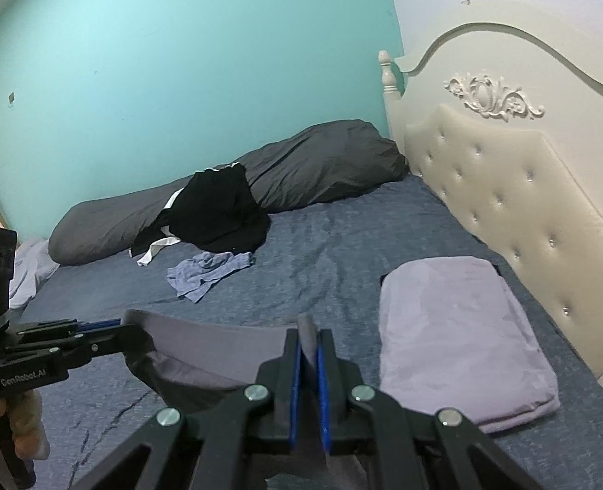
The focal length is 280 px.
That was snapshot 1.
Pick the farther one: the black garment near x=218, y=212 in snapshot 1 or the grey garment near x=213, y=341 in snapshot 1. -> the black garment
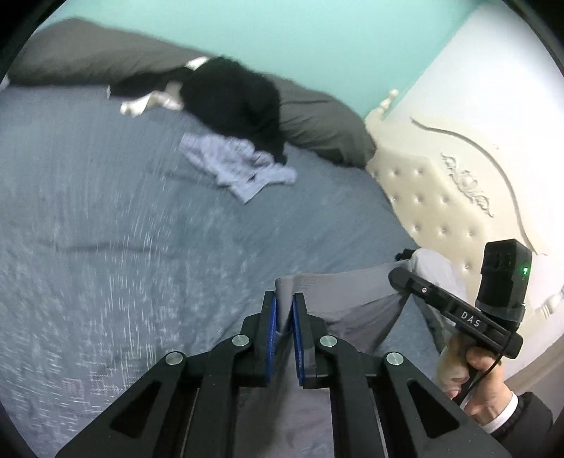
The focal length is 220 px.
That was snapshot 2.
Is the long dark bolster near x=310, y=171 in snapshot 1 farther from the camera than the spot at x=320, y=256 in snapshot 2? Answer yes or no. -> yes
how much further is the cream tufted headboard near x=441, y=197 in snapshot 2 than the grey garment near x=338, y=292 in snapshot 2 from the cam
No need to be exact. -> 631 millimeters
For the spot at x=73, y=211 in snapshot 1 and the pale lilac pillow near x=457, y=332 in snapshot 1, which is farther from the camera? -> the spot at x=73, y=211 in snapshot 1
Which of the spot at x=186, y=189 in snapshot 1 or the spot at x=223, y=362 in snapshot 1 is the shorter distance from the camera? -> the spot at x=223, y=362 in snapshot 1
